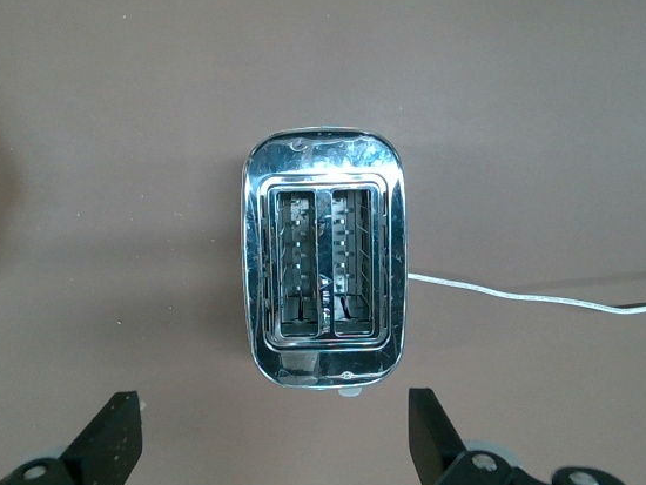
Work out how far the spot at x=546, y=149 is from the camera's viewpoint. Answer in a sentence.
The spot at x=546, y=149 lies at roughly 59.9 cm from the camera.
Report the depth value at the spot at x=540, y=381. Answer in a sentence.
Looking through the camera, the spot at x=540, y=381 is about 63.9 cm away.
Give me the difference in range between the spot at x=239, y=455 and the spot at x=269, y=290, the first being farther. Answer in a sentence.
Relative to the spot at x=269, y=290, the spot at x=239, y=455 is further back by 20.9 cm.
Along the viewing direction, how far away is the spot at x=247, y=109? Answer in a sentence.
The distance from the camera to the spot at x=247, y=109 is 57.9 cm.
